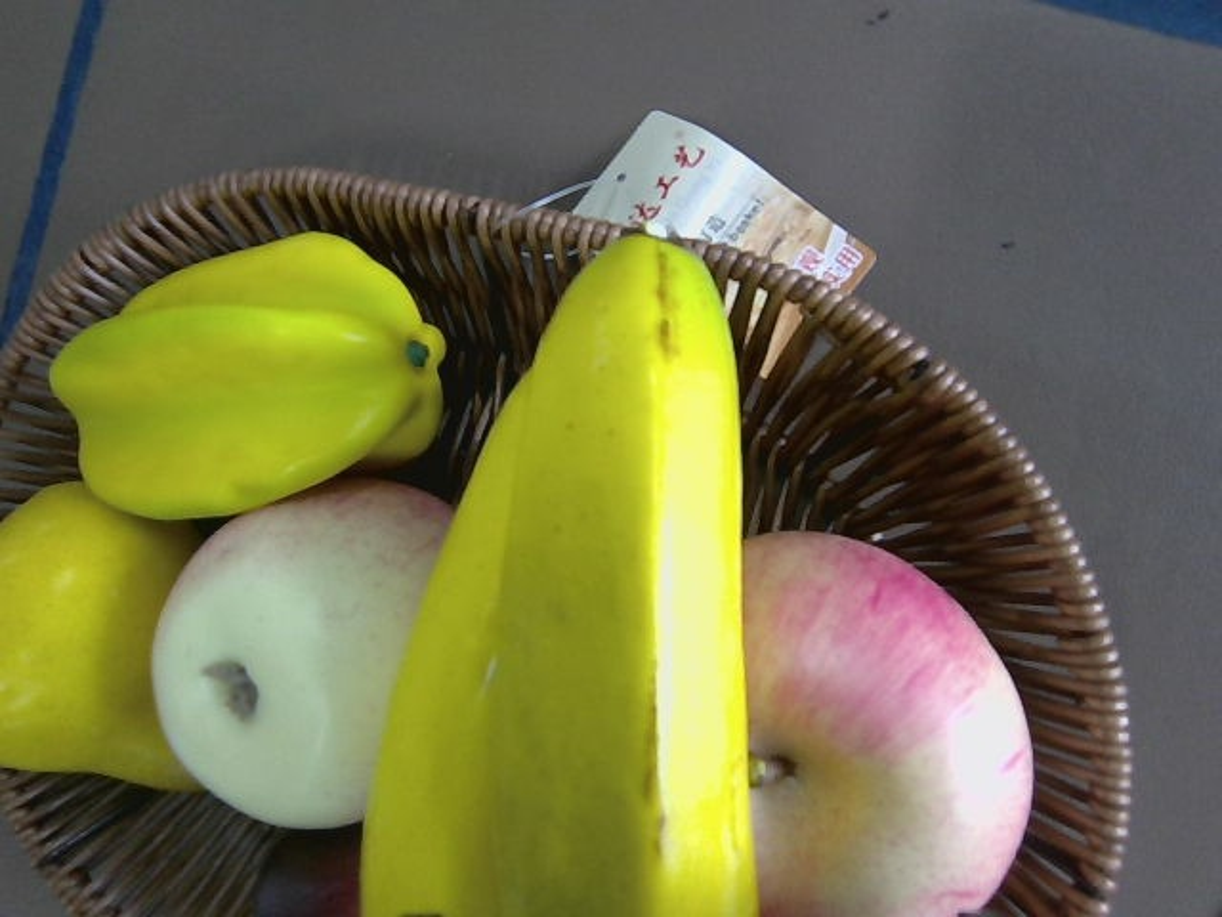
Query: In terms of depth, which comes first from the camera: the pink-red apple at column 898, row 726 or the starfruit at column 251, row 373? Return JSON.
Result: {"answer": "pink-red apple"}
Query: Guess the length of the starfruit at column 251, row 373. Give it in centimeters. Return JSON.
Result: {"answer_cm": 9.1}
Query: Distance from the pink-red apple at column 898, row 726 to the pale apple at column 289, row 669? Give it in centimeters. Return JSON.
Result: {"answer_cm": 12.2}
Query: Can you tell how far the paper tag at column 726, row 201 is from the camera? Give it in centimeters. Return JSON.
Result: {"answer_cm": 22.5}
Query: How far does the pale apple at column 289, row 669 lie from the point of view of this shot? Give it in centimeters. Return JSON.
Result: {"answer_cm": 18.6}
